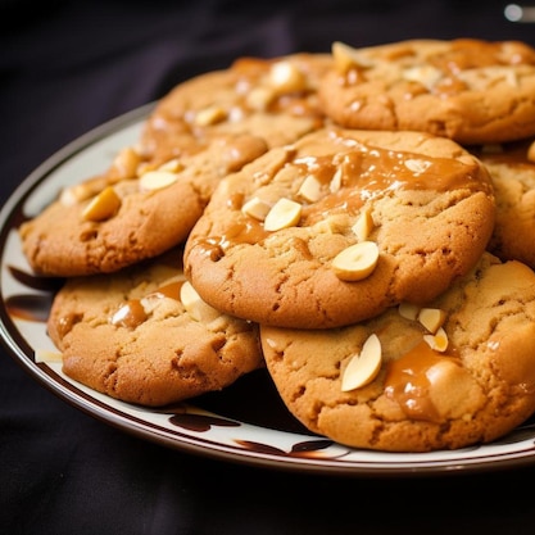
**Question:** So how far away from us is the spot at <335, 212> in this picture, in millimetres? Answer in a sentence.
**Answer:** From the viewpoint of this photo, the spot at <335, 212> is 358 millimetres away.

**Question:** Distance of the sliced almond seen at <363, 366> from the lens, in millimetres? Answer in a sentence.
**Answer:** From the lens, the sliced almond seen at <363, 366> is about 334 millimetres away.

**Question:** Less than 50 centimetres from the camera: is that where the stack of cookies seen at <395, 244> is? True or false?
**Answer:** true

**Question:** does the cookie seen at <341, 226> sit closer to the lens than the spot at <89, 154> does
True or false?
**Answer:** true

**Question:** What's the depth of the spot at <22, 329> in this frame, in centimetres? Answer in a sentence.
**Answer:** The z-distance from the camera to the spot at <22, 329> is 38 centimetres.

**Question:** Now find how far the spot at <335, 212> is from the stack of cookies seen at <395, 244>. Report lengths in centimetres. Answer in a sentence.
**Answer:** From the stack of cookies seen at <395, 244> to the spot at <335, 212> it is 2 centimetres.

